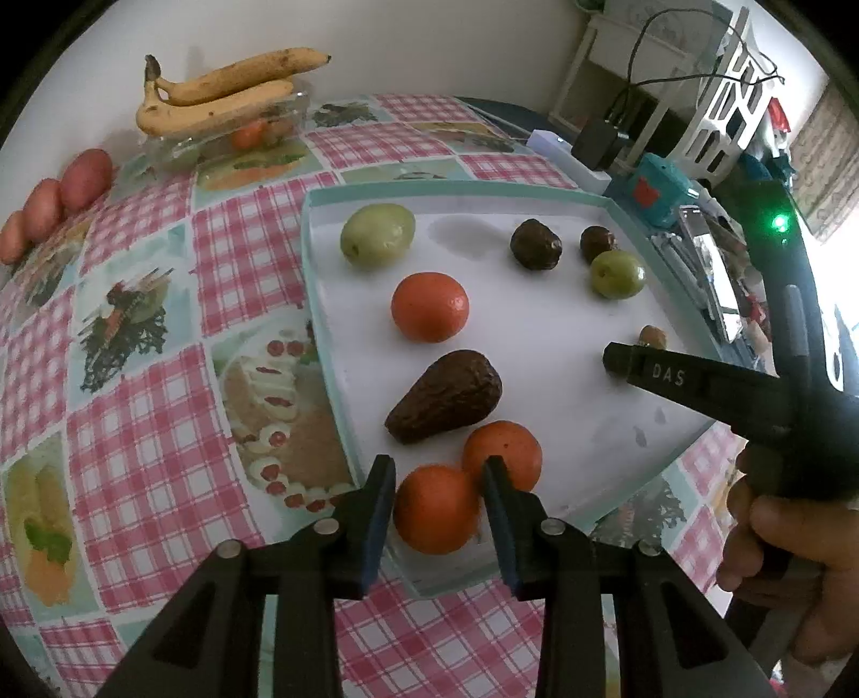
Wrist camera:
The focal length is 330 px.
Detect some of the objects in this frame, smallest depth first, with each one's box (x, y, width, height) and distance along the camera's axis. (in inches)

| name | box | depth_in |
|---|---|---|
| dark brown avocado | [385, 350, 117, 95] | 5.6 |
| white tray | [302, 181, 416, 414] | 7.1 |
| dark brown avocado | [510, 219, 52, 52] | 8.0 |
| red tomato | [231, 119, 37, 32] | 9.0 |
| dark brown avocado | [580, 226, 37, 38] | 9.1 |
| black power adapter | [571, 119, 58, 52] | 10.9 |
| white power strip | [527, 130, 85, 64] | 12.6 |

